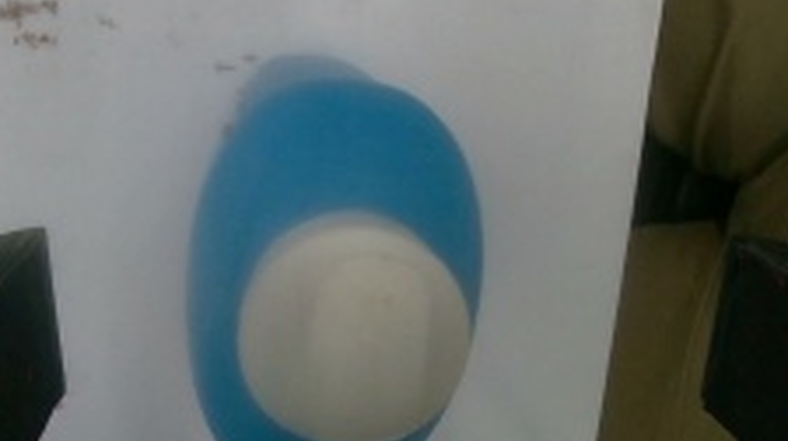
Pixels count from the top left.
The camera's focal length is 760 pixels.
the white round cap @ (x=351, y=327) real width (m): 0.031
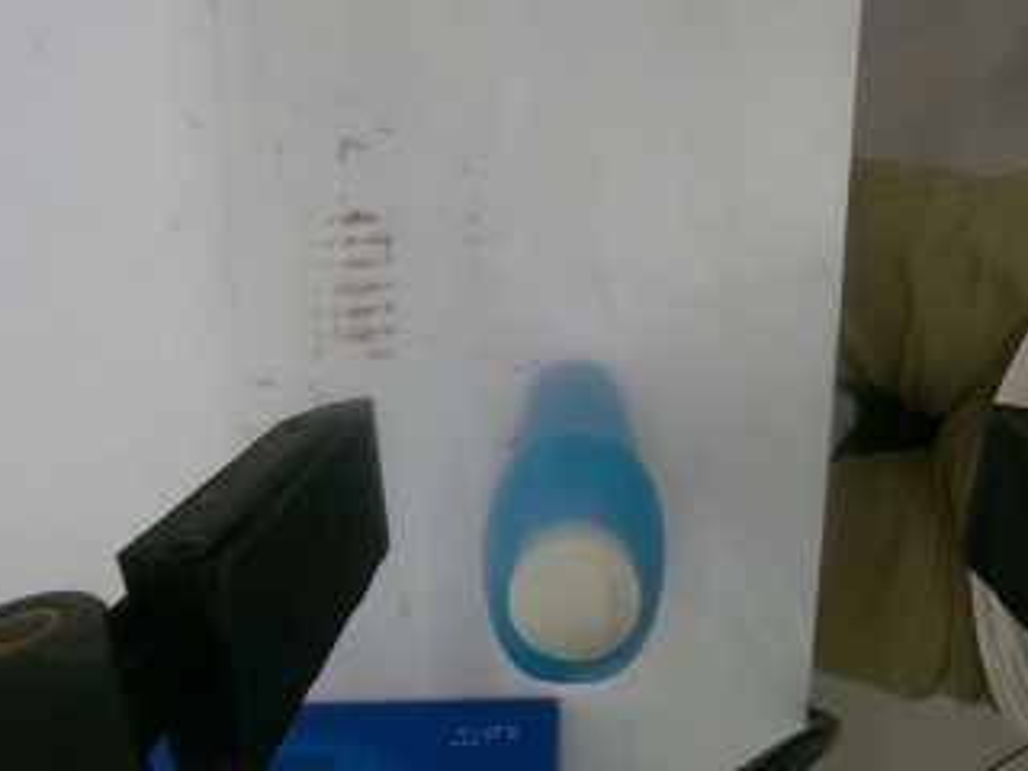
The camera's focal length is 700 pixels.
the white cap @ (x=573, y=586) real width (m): 0.031
